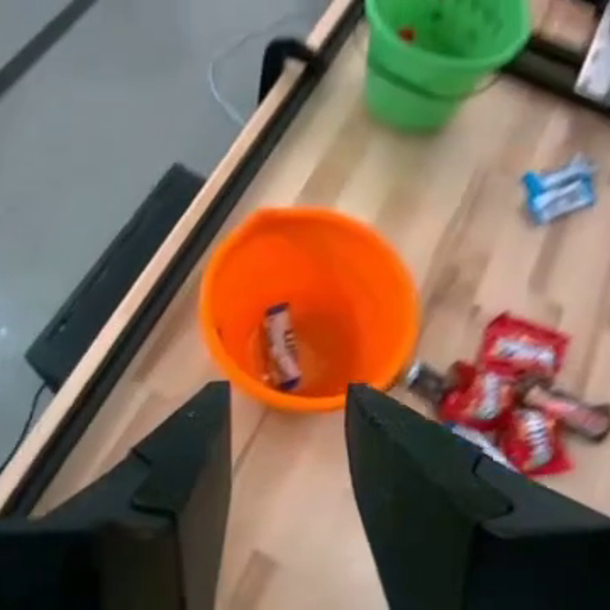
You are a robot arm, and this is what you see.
How far apart are the red packet at (x=524, y=344) and the dark brown candy bar at (x=587, y=417) in real space, point to point?
Answer: 86 mm.
Let me know the length of the red packet at (x=524, y=344).
Answer: 80 mm.
Camera-to-dark brown candy bar at (x=587, y=417) range?
Answer: 511 mm.
What's the distance to the red packet at (x=524, y=344) from the camera position?
Answer: 548 mm.
